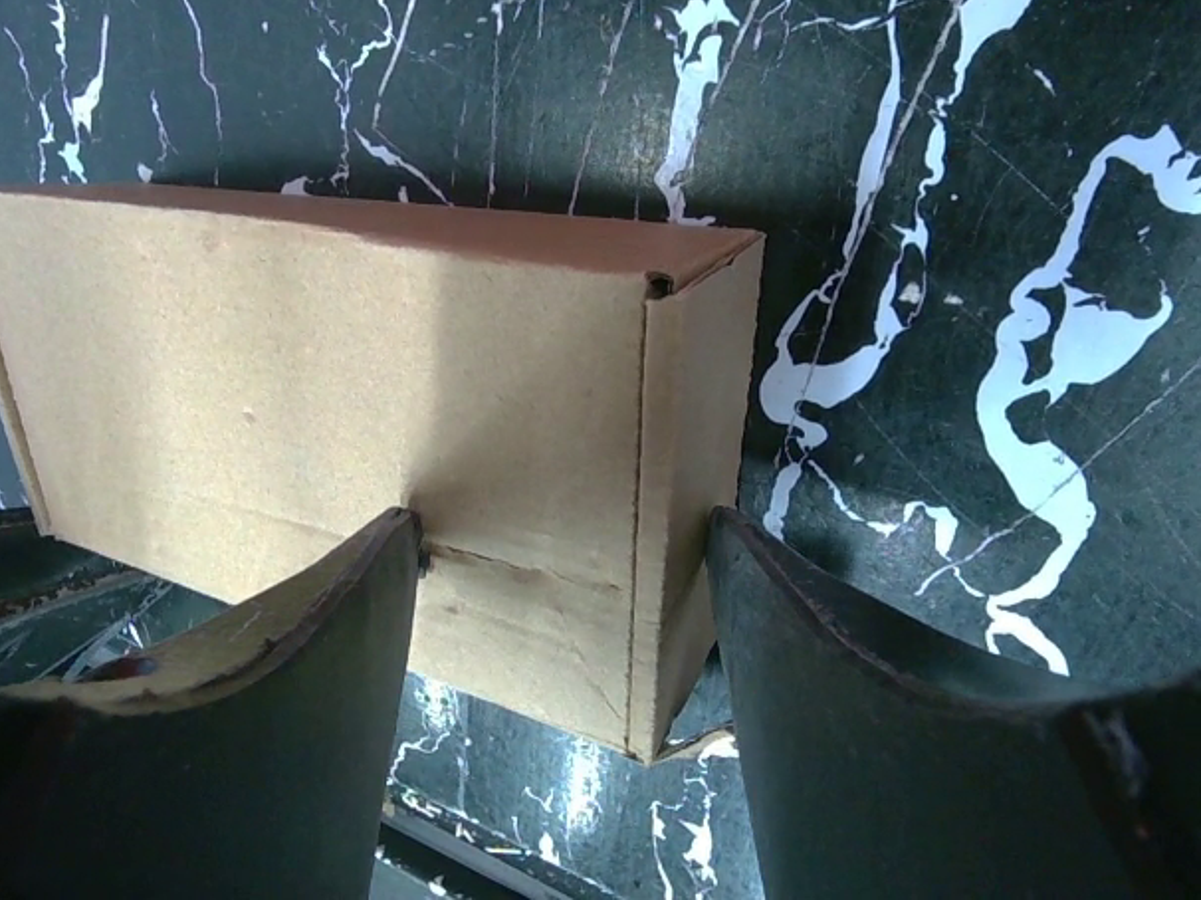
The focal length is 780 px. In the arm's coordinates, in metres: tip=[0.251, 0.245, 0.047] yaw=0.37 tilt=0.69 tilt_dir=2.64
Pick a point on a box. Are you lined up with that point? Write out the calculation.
Box: pixel (234, 373)
Going straight down, the gripper lands at: (565, 533)
Gap right in the image ≈ -0.069 m
Gap up in the image ≈ 0.028 m
Image right, in the arm's axes = (cos(yaw), sin(yaw)) = (cos(0.37), sin(0.37)) = (0.932, 0.362)
Image up, in the arm's axes = (-sin(yaw), cos(yaw)) = (-0.362, 0.932)
Move = gap right · image right + gap up · image up = -0.069 · (0.932, 0.362) + 0.028 · (-0.362, 0.932) = (-0.074, 0.001) m
New position = tip + move = (0.251, 0.245) + (-0.074, 0.001) = (0.177, 0.246) m
Length of the move = √((-0.074)² + 0.001²) = 0.074 m
Lined up (within 0.02 m)? 0.074 ≥ 0.02, so no
